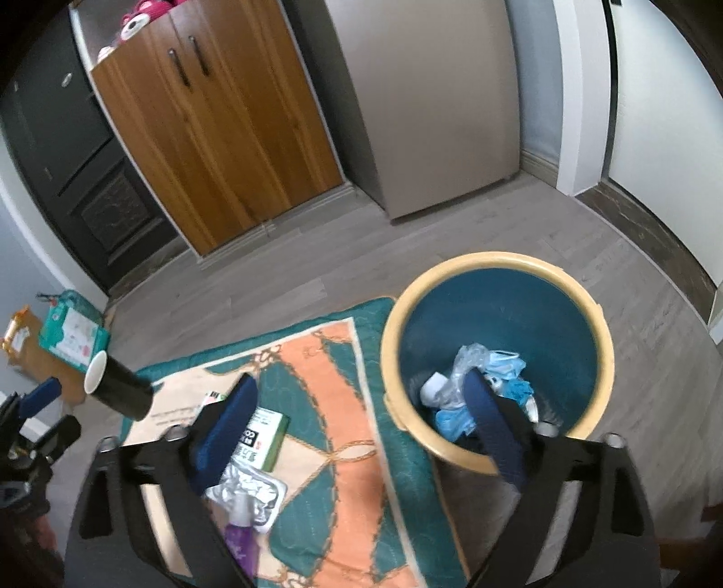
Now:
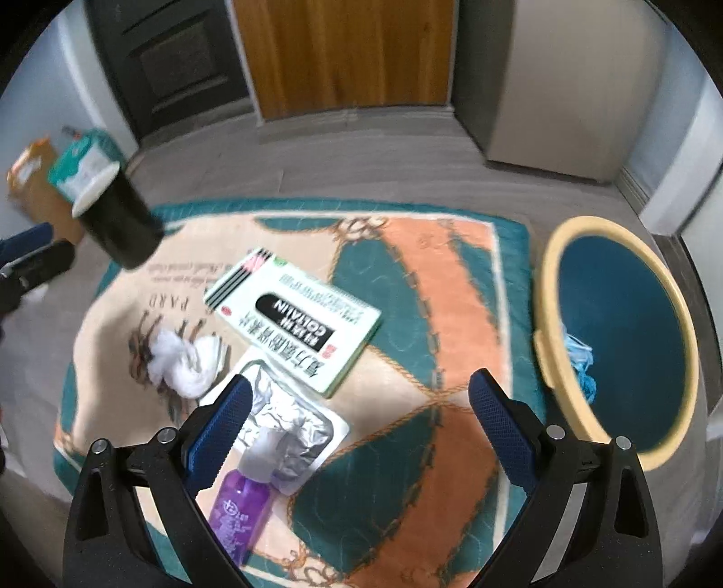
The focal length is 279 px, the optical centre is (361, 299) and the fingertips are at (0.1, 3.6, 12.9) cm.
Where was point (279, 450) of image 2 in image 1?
[250, 506]
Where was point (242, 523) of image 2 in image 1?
[238, 552]
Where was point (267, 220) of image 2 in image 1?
[212, 367]
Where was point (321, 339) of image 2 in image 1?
[253, 439]
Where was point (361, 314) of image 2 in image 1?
[271, 418]
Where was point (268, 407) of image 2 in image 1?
[239, 484]
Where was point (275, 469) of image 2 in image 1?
[252, 518]
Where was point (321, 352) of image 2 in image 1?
[254, 446]
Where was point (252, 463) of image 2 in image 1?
[238, 517]
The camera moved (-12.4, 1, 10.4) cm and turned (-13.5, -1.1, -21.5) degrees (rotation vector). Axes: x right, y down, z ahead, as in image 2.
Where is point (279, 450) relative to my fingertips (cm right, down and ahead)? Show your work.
Match in image 1: (250, 506)
Lens distortion: too large to triangulate
Depth: about 15.3 cm
Right of the camera: about -5.2 cm
Down from the camera: about 9.6 cm
From the fingertips = (right, down, depth) - fingertips = (-5.2, 9.6, 15.3) - (0.1, 3.6, 12.9) = (-5.3, 6.0, 2.4) cm
Is that point where the fingertips would close? no
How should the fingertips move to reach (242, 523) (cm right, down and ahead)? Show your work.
Match in image 1: (238, 552)
Lens distortion: too large to triangulate
Depth: about 11.8 cm
Right of the camera: about -7.4 cm
Down from the camera: about 13.8 cm
From the fingertips = (right, down, depth) - fingertips = (-7.4, 13.8, 11.8) - (0.1, 3.6, 12.9) = (-7.5, 10.2, -1.1) cm
Is that point where the fingertips would close? no
